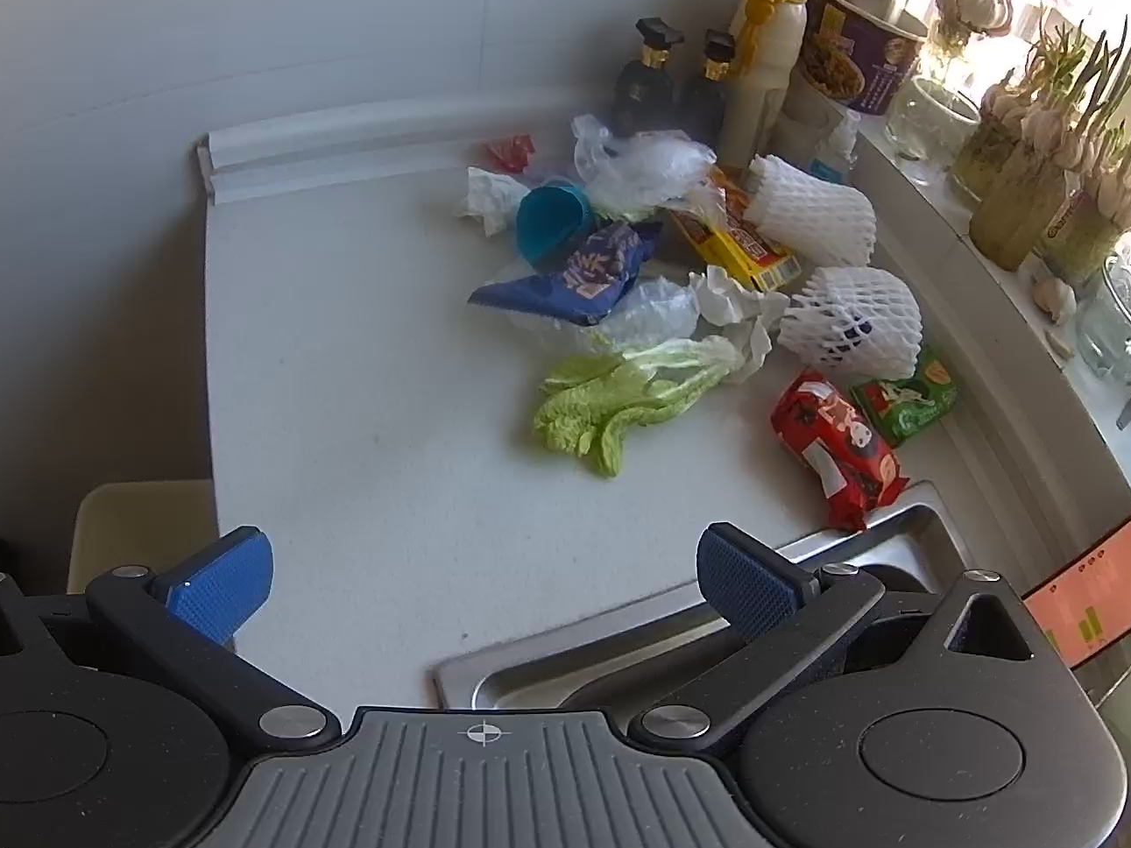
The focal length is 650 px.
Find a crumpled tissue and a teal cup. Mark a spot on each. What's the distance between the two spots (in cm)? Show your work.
Crumpled tissue: pixel (489, 198), depth ≈ 50.9 cm
Teal cup: pixel (550, 220), depth ≈ 48.9 cm
Gap across the image ≈ 5.2 cm
Depth gap = 50.9 − 48.9 = 2.0 cm
Straight-line distance = √(gap across the image² + depth gap²) = √(5.2² + 2.0²) = 5.6 cm
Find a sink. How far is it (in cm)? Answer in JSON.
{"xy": [625, 653], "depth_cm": 35.4}
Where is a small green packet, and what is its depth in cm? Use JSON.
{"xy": [905, 395], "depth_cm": 42.8}
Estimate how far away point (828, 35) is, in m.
0.499
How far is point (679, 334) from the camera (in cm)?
43.9
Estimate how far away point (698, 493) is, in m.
0.398
